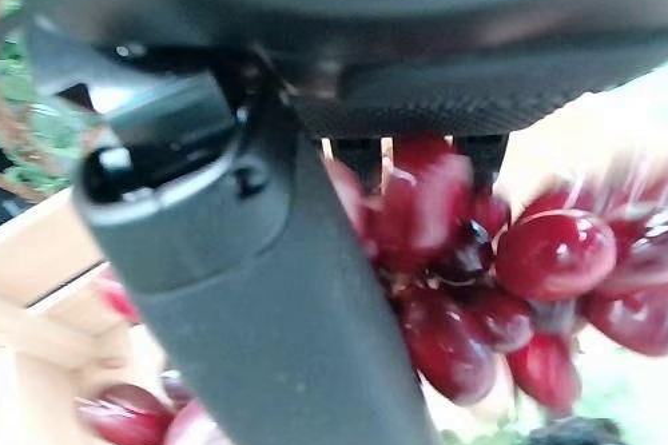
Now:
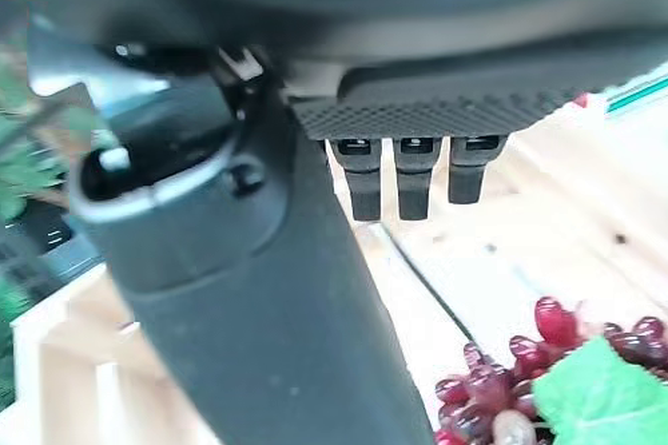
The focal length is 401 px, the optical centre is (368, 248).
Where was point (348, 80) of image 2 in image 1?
on the gripper
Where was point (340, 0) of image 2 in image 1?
on the gripper
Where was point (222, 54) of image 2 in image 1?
on the gripper
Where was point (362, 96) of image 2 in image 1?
on the gripper
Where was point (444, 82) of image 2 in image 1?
on the gripper
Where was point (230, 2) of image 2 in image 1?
on the gripper
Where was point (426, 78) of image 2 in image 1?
on the gripper
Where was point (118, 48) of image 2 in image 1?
on the gripper
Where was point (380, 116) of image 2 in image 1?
on the gripper
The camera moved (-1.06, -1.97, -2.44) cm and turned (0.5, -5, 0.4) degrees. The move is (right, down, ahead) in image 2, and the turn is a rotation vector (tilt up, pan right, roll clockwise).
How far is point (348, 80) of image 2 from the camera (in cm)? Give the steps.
In image 1: it moves with the camera, so can't triangulate
Estimated depth ≈ 5.9 cm
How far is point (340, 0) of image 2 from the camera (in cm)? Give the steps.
In image 1: it moves with the camera, so can't triangulate
Estimated depth ≈ 4.5 cm
